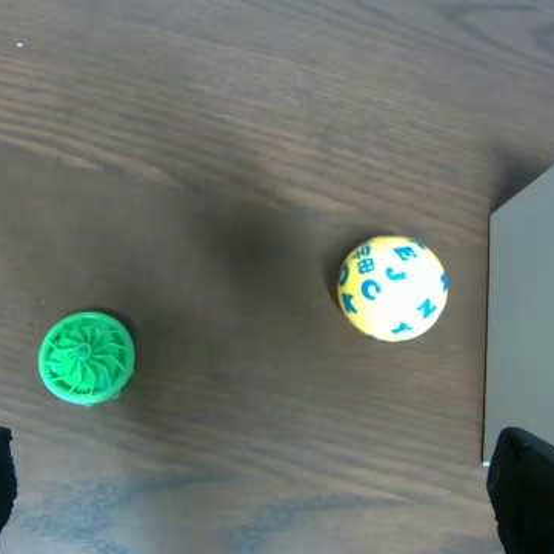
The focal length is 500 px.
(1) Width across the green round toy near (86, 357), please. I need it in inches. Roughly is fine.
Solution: Around 2 inches across.
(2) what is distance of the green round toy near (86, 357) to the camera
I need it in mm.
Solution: I'd estimate 276 millimeters.
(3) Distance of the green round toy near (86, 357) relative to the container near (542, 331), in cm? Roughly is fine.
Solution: 26 centimeters or so.
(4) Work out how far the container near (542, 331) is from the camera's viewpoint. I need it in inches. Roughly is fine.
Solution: Looks like 11 inches.
